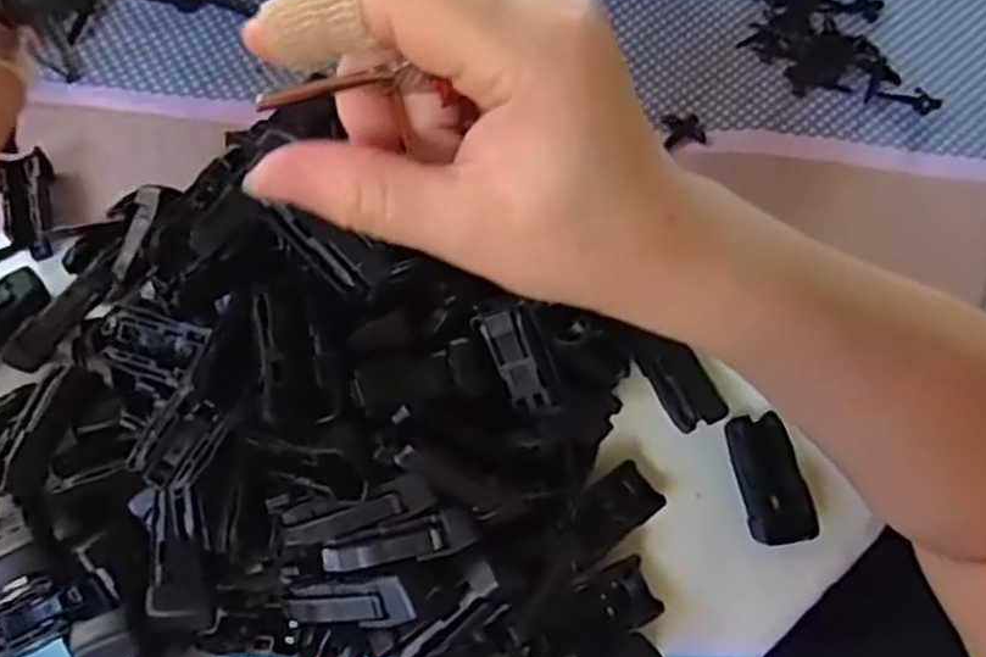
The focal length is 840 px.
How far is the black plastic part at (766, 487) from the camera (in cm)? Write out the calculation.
Opposite edges: (747, 415), (784, 546)
Actual size ~ 4.9 cm
Size in pixels = sqrt((784 - 747)**2 + (546 - 415)**2) = 136 px
Distance from the camera = focal length * actual size / size in pixels = 840 * 4.9 / 136 = 30.3 cm
